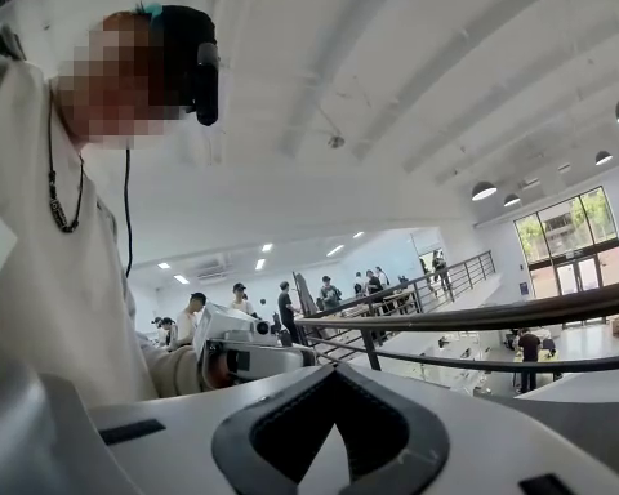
### What's the distance to the surface at (x=463, y=236) from the camera position?
The depth is 16.3 feet.

### Please report the distance between the lens and the surface at (x=192, y=115).
Roughly 6.4 feet from the viewpoint.

### So is the surface at (x=217, y=150) further from the camera than 20 feet, would you say?
No.

### how far is the surface at (x=463, y=174) from the surface at (x=192, y=115) in real life
I get 19.6 feet.

### From this vantage point, how far off is the surface at (x=463, y=174)?
About 14.1 feet from the camera.

### Compute the depth of the surface at (x=381, y=111) in camera coordinates.
Somewhere near 9.2 feet.

### How distant is the surface at (x=381, y=111) from the surface at (x=228, y=164)?
I'd say 8.4 feet.

### Find the real distance, not the image one, between the surface at (x=473, y=146) and the surface at (x=217, y=150).
16.8 feet

